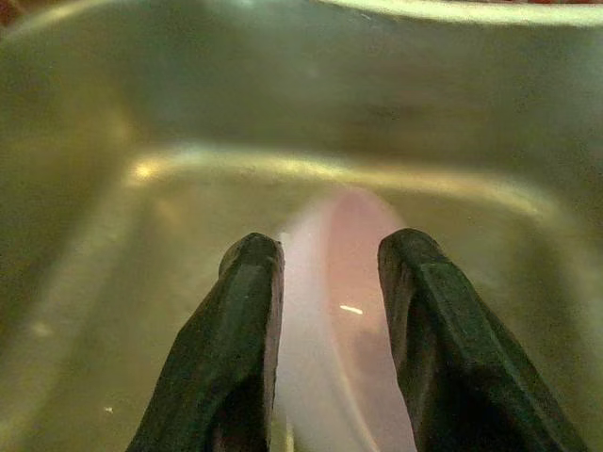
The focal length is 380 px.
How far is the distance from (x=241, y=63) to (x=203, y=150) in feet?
0.29

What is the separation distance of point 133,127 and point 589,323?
34.1 centimetres

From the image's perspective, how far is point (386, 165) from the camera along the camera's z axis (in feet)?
0.94

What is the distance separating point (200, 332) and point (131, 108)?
0.26m

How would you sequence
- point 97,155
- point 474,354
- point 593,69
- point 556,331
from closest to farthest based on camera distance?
1. point 474,354
2. point 593,69
3. point 556,331
4. point 97,155

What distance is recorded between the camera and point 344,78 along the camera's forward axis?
235 mm

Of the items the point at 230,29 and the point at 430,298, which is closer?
the point at 430,298

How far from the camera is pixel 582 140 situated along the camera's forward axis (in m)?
0.23

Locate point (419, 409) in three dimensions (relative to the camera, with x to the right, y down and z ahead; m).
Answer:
(0.022, 0.035, 0.069)

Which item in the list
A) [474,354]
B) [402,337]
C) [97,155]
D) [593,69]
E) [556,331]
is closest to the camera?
[474,354]

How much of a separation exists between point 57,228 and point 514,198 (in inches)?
12.99

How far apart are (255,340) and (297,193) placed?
25.1cm

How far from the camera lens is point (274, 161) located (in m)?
0.31

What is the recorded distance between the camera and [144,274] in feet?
0.93

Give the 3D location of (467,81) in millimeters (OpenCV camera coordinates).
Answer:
(97, -81, 218)

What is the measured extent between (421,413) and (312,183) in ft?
0.81

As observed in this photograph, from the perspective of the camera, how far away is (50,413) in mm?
236

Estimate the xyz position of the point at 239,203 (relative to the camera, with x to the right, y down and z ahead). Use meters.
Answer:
(-0.051, -0.014, 0.314)

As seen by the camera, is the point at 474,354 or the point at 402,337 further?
the point at 402,337

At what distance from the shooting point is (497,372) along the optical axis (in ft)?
0.18

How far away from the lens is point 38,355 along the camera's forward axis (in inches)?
9.48

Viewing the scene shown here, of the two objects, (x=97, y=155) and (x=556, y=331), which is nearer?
(x=556, y=331)

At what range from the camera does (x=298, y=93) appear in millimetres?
252
